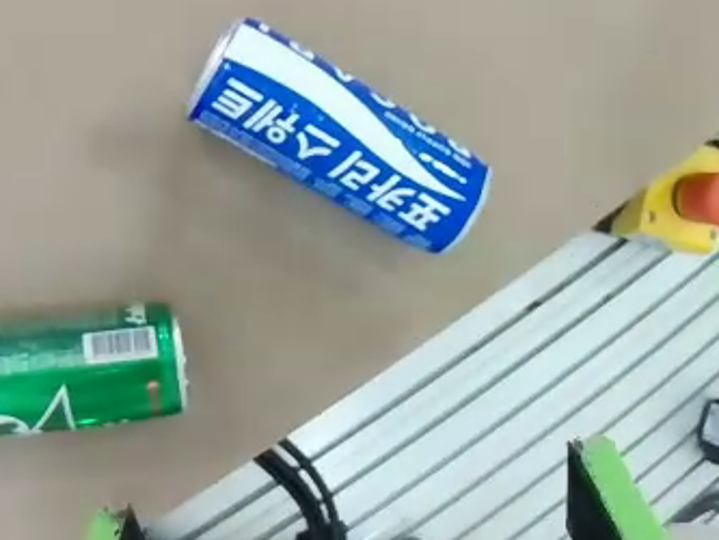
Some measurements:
- Depth of pixel [441, 422] minus depth of pixel [63, 113]?
[a] 204 millimeters
[b] 99 millimeters
- [a]
- Please compute the straight-line distance between pixel [63, 113] and pixel [441, 422].
[a] 339 millimeters
[b] 219 millimeters
- [a]
- Depth of pixel [484, 63] from the viewer?
[a] 859 millimeters
[b] 404 millimeters
- [b]
- Which would the camera see as farther away: pixel [383, 214] or pixel [571, 184]?
[a] pixel [571, 184]
[b] pixel [383, 214]
- [a]
- How far apart are pixel [383, 214] and pixel [236, 232] in real space, point to point?
[a] 45 millimeters
[b] 16 millimeters
[c] 75 millimeters
[d] 27 millimeters
- [c]
